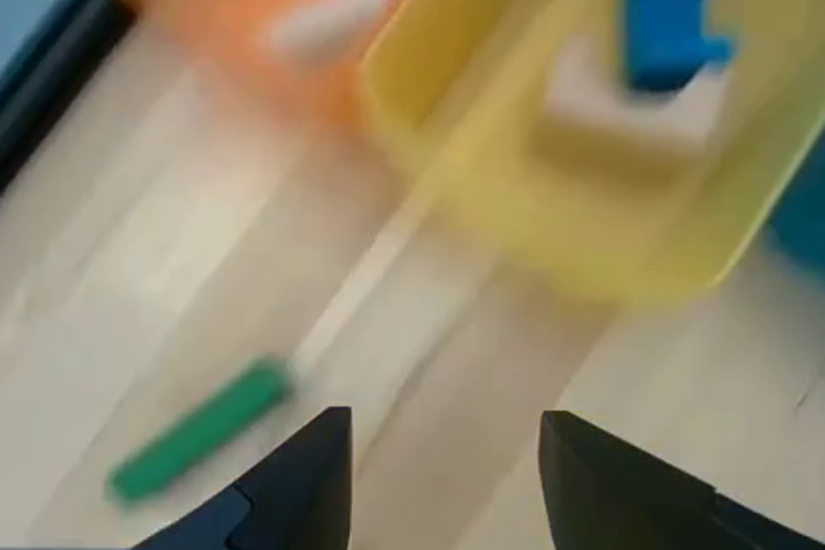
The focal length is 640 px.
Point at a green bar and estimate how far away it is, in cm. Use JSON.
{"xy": [256, 391], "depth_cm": 23.0}
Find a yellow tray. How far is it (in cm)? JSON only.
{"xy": [635, 234], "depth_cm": 24.9}
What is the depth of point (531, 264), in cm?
25.2
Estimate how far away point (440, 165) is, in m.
0.260
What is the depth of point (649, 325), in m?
0.245
